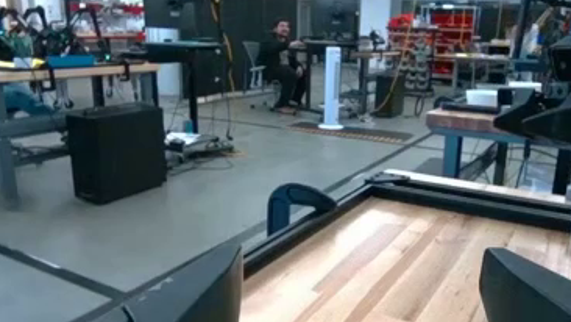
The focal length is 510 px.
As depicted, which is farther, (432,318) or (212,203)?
(212,203)

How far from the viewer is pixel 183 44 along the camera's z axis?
387.3cm

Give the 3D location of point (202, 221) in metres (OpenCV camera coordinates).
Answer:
(-0.460, 0.339, 2.863)

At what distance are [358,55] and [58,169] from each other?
2.800 meters

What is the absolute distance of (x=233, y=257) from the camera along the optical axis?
9.9cm

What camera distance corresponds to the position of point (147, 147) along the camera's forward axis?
349.0 centimetres

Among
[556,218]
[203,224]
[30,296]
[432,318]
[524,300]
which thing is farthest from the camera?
[203,224]

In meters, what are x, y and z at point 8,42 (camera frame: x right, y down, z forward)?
(-1.530, -0.650, 2.953)

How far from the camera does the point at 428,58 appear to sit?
15.624ft

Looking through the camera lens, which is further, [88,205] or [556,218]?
[88,205]

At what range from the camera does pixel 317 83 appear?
213.72 inches

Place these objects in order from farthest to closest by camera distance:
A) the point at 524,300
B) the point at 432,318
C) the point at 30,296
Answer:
the point at 30,296 → the point at 432,318 → the point at 524,300

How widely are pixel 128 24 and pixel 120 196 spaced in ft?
5.958

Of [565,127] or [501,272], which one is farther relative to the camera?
[565,127]

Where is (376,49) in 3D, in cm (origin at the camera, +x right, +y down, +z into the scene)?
(89.7, -108.3, 492.0)

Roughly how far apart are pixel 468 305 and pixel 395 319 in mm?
79

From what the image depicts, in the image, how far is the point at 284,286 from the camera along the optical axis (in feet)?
1.650

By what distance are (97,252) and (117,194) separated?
874mm

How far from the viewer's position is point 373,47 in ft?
16.149

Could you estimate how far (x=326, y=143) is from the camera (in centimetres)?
450.3

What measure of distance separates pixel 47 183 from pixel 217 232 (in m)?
1.530

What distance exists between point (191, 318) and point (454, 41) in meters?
5.048

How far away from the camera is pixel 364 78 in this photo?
4882 mm
